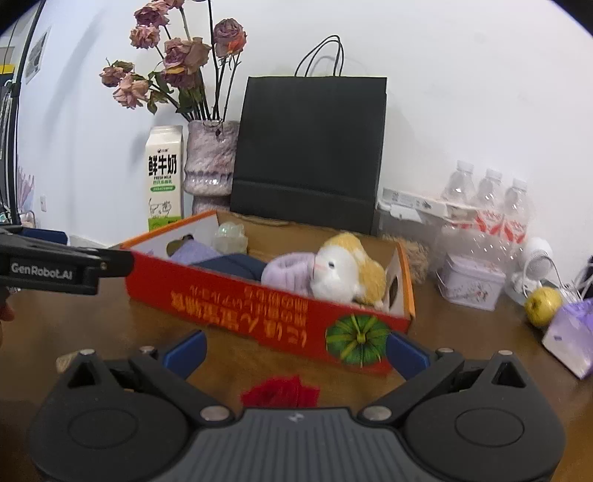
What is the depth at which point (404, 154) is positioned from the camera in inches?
18.37

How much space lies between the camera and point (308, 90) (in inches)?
15.08

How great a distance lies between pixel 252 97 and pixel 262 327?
0.39m

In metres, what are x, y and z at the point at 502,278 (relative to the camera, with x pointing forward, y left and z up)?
(0.355, -0.329, -0.017)

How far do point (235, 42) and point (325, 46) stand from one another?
9.70 inches

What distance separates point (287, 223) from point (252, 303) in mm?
231

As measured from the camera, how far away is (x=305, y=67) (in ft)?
1.50

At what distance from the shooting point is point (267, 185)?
0.46m

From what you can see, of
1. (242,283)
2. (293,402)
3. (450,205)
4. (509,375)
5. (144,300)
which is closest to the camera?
(509,375)

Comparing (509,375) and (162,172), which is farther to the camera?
(162,172)

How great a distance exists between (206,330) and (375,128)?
0.36 meters

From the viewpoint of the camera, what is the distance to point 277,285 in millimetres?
297

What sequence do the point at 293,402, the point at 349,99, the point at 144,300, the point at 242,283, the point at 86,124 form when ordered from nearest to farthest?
the point at 293,402 < the point at 242,283 < the point at 144,300 < the point at 349,99 < the point at 86,124

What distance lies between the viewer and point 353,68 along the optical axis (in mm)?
431

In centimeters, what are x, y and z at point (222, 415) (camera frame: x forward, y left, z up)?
(5.5, 1.7, -3.4)

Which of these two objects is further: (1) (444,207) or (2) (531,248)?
(2) (531,248)

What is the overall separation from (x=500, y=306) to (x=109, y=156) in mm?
1127

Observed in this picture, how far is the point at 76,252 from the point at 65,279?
0.78 inches

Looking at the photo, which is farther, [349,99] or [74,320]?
[349,99]

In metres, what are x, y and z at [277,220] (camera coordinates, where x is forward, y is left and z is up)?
(0.467, 0.034, 0.082)

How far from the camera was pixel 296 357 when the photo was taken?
10.07 inches

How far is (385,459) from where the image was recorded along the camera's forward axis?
0.04 metres
